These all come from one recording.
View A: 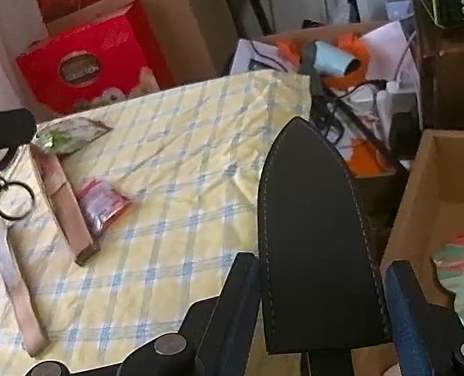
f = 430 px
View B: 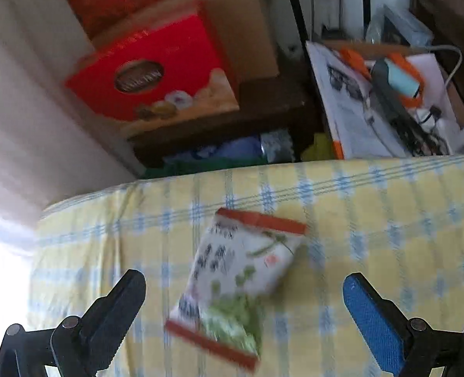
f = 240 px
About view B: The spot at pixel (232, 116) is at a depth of 49.1 centimeters.
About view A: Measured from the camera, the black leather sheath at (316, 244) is 12.5 centimeters away.
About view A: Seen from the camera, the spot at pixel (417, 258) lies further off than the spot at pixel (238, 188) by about 7.3 centimeters.
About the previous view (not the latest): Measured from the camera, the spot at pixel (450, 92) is 44.0 centimeters away.
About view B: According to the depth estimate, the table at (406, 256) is 12.6 centimeters from the camera.
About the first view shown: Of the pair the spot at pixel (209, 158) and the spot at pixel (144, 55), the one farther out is the spot at pixel (144, 55).
